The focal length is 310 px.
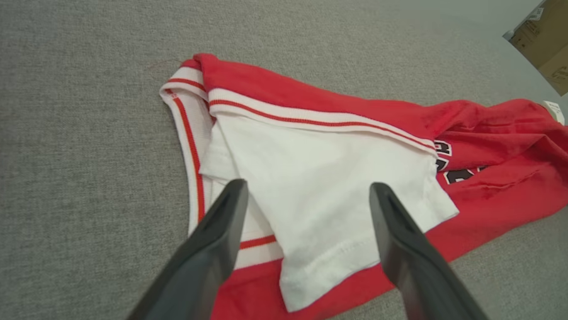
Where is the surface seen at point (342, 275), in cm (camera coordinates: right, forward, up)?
(3.1, 16.2, -6.3)

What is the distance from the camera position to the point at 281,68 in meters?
0.234

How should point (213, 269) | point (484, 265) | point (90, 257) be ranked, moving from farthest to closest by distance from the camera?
point (484, 265) → point (90, 257) → point (213, 269)

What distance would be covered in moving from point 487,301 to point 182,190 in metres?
0.210

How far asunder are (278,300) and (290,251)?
2.4cm

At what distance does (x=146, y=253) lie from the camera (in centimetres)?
13.7

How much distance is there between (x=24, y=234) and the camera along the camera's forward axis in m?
0.124

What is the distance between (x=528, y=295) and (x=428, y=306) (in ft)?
0.738

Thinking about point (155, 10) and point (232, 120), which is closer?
point (232, 120)

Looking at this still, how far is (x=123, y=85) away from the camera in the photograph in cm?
17.7

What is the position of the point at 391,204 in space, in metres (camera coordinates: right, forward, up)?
(0.034, 0.095, -0.014)

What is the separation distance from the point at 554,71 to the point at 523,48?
0.130 meters

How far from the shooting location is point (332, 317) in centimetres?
15.4

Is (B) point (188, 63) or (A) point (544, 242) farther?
(A) point (544, 242)

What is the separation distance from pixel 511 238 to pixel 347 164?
155 millimetres

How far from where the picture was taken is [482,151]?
25.6 cm

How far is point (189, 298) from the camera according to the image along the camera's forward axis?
68mm

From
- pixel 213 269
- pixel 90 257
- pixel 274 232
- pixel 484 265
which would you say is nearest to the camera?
pixel 213 269

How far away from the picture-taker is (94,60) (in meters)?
0.179

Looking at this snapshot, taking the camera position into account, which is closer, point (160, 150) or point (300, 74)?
point (160, 150)

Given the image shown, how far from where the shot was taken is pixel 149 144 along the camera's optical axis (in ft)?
0.536

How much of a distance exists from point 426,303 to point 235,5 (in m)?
0.265

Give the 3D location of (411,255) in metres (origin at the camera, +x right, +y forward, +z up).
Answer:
(0.033, 0.077, -0.025)
